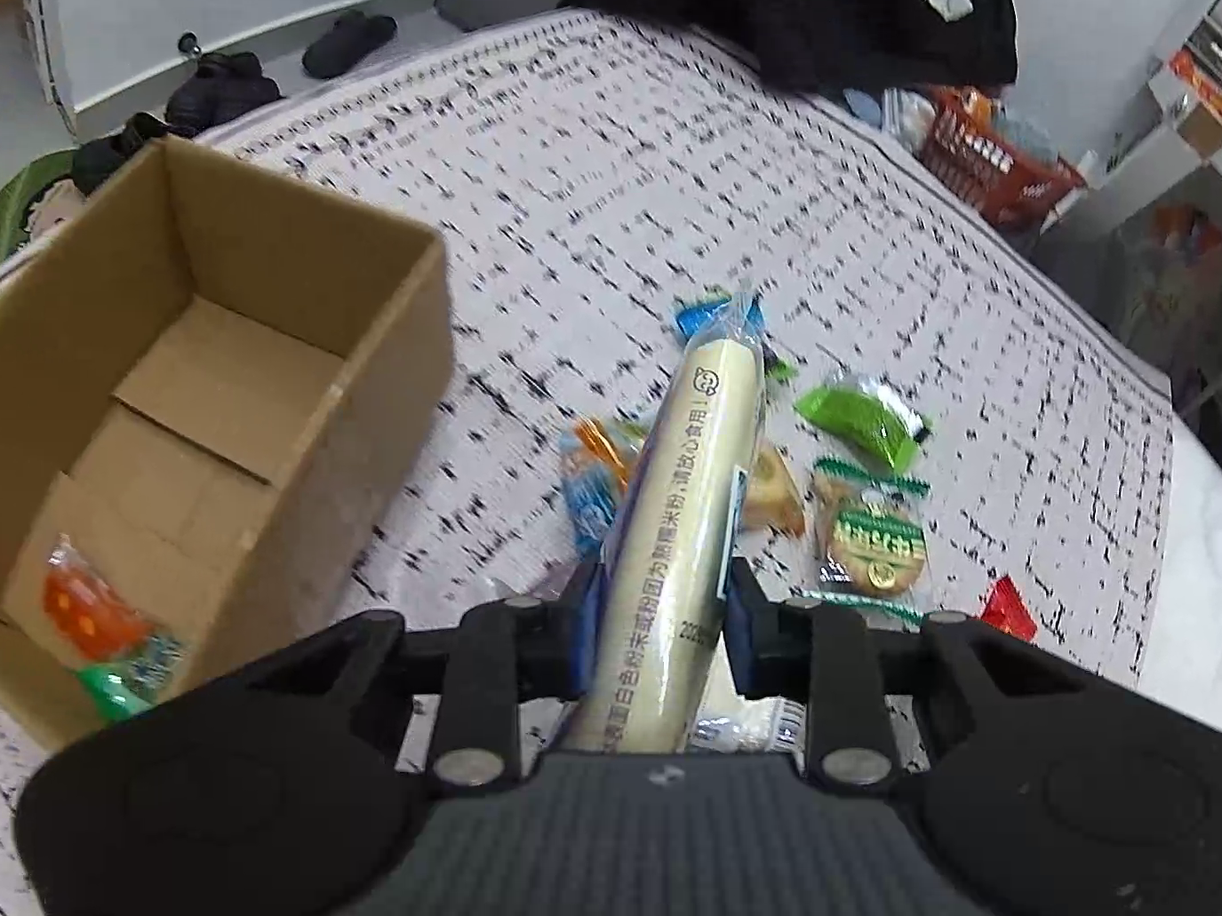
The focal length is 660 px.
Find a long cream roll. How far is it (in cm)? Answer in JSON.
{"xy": [687, 525], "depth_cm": 13.1}
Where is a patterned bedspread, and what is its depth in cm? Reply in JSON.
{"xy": [636, 179], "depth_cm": 39.8}
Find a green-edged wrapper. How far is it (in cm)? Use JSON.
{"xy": [873, 544], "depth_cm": 27.4}
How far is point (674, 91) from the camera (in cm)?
46.6
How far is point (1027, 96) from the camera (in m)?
0.76
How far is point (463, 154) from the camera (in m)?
0.38
